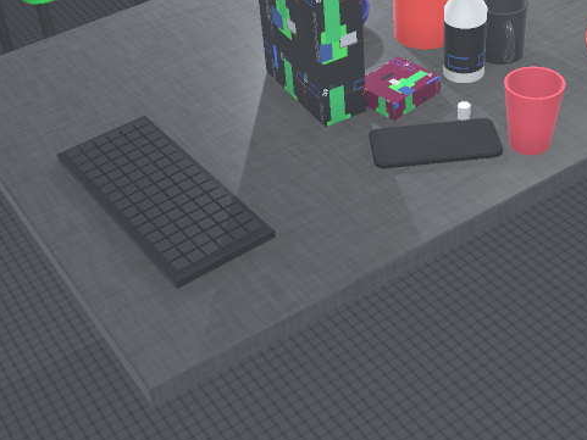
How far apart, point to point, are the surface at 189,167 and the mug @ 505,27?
0.46 meters
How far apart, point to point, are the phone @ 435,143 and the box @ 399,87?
0.11 meters
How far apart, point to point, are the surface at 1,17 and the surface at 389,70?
1.47 meters
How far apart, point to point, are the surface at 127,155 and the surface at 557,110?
0.52 meters
